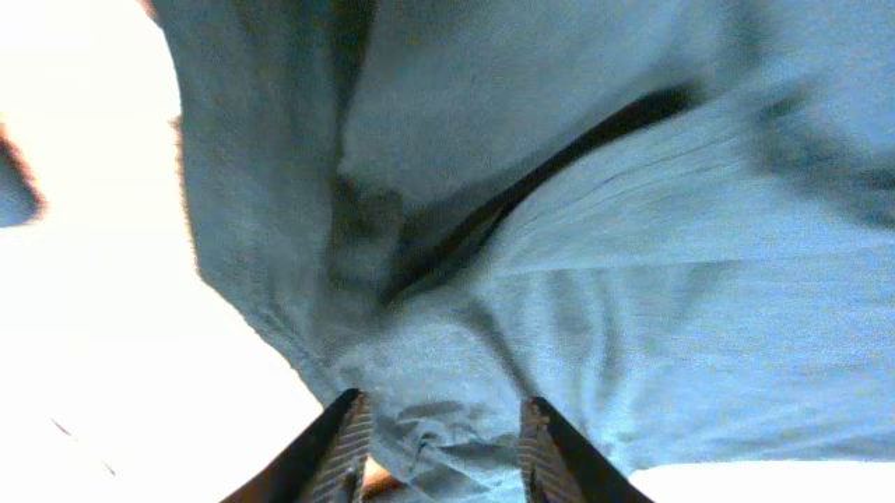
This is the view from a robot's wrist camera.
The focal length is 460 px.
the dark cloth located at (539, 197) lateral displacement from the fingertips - Right: 34 mm.
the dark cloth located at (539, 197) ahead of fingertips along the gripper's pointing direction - 90 mm.
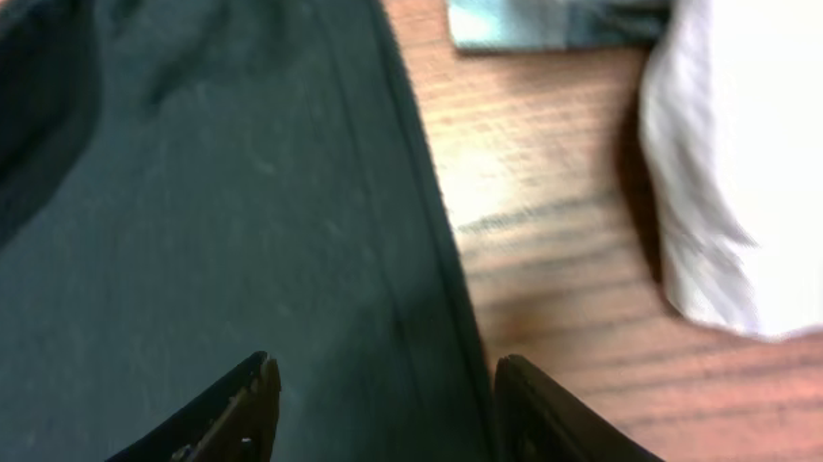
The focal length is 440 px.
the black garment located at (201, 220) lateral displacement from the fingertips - Left: 68 mm.
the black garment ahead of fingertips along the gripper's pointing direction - 73 mm.
